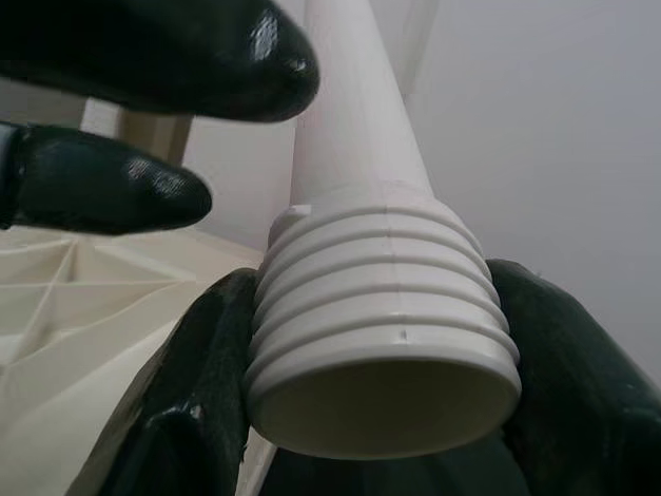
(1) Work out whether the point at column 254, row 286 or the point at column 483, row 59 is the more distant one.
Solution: the point at column 483, row 59
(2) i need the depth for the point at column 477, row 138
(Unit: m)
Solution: approximately 0.523m
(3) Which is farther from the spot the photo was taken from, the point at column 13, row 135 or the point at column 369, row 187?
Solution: the point at column 13, row 135
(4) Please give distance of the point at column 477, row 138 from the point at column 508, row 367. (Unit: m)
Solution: approximately 0.509m
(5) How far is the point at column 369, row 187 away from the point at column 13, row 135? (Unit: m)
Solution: approximately 0.086m
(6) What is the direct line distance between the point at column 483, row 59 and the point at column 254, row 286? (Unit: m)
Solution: approximately 0.521m
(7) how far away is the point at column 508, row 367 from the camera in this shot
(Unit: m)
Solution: approximately 0.063m
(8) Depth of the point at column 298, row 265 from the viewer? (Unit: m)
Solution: approximately 0.072m
